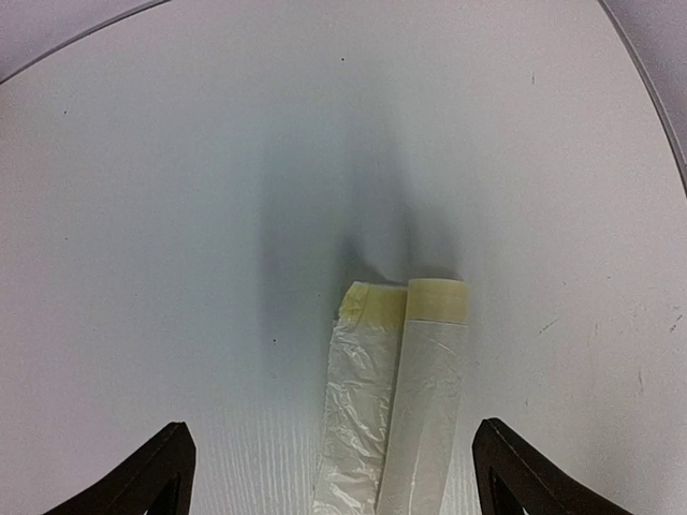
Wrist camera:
camera to the trash bags located at (429,408) distance pls
Tell me briefly.

It's about 192 mm away.

Which one's nearer, the surface at (321,395) or the surface at (451,54)? Tell me briefly.

The surface at (321,395), it seems.

is the surface at (219,300) nearer to camera compared to the surface at (353,483)

No

Let me check the distance from the trash bags located at (429,408) to the surface at (321,395). Tell me briefly.

approx 75 mm

Along the viewing direction, how far away is the surface at (613,164)? Tell me briefly.

Its depth is about 238 mm.

Is the surface at (207,145) in excess of 100 mm from the lens?

Yes

please estimate depth for the surface at (45,274)
Tell me briefly.

It's 283 mm away.

